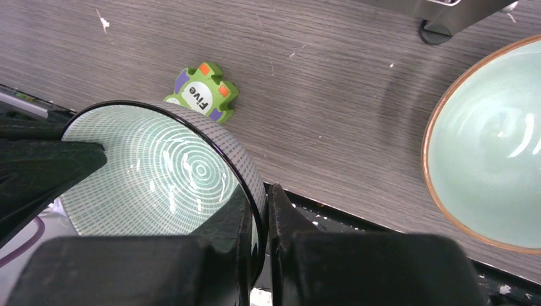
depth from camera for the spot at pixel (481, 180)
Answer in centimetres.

About 18.7 centimeters from the camera.

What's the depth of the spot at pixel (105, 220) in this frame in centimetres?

Looks like 15.0 centimeters.

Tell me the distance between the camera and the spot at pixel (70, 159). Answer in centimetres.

It's 12.7 centimeters away.

